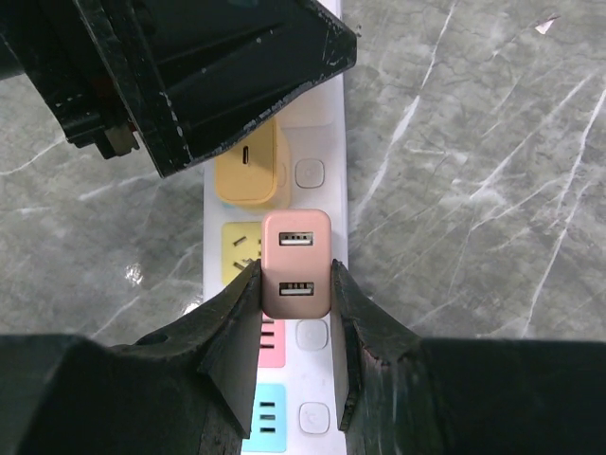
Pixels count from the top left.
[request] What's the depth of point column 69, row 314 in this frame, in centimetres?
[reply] 24.0cm
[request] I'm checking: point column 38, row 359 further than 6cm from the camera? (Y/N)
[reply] N
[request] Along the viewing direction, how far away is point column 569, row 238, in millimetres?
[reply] 208mm
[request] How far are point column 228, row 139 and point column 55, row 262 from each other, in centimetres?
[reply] 20.2cm
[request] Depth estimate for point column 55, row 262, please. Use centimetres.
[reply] 24.5cm
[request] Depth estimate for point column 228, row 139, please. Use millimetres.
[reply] 113mm
